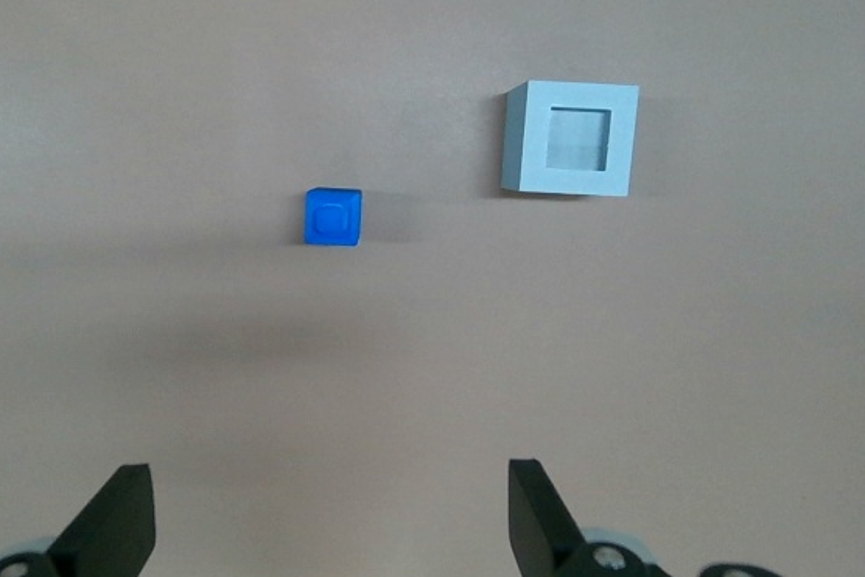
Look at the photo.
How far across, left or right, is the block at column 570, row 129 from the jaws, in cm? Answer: Maybe 16.9 centimetres to the right.
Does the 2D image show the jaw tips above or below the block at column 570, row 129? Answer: The jaw tips appear below the block at column 570, row 129 in the 2D image.
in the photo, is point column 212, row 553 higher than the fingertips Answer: No.
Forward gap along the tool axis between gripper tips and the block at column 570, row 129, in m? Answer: That'd be 0.356 metres.
